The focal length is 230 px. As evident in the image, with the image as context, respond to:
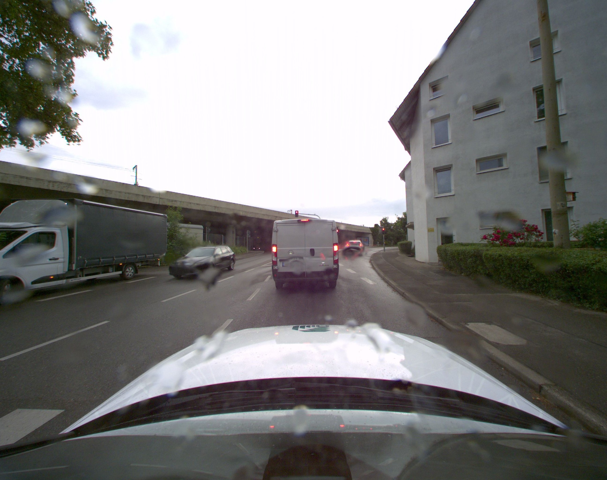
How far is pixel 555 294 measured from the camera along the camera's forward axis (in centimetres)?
493

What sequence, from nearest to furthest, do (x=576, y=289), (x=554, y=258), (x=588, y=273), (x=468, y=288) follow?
1. (x=588, y=273)
2. (x=576, y=289)
3. (x=554, y=258)
4. (x=468, y=288)

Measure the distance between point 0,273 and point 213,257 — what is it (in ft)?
20.9

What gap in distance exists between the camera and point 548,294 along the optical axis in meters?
5.04

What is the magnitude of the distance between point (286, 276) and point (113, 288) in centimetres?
663

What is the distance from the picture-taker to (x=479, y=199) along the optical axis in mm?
11108

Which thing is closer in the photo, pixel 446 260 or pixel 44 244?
pixel 44 244

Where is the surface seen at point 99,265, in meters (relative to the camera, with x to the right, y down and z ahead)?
(-8.26, 1.05, 9.00)

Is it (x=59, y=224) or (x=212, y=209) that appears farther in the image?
(x=212, y=209)

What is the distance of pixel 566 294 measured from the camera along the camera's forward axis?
466 cm

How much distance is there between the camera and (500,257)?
20.0 feet

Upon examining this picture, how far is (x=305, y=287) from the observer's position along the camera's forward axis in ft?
22.1

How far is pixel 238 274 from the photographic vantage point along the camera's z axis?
1120 cm

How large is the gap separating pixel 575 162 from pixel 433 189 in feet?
16.9

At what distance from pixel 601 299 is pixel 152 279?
1391cm

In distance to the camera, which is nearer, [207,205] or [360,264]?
[360,264]

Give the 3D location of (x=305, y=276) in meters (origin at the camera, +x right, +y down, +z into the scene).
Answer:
(-0.06, 1.13, 6.81)

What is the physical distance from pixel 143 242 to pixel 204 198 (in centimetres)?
2121

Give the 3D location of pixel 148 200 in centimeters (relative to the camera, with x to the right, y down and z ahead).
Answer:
(-1803, -433, 2575)

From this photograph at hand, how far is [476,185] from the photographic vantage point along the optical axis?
1120 cm

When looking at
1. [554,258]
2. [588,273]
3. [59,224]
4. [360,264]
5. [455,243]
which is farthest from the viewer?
[360,264]

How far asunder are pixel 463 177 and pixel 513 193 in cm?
216

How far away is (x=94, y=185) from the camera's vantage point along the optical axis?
22.2 metres
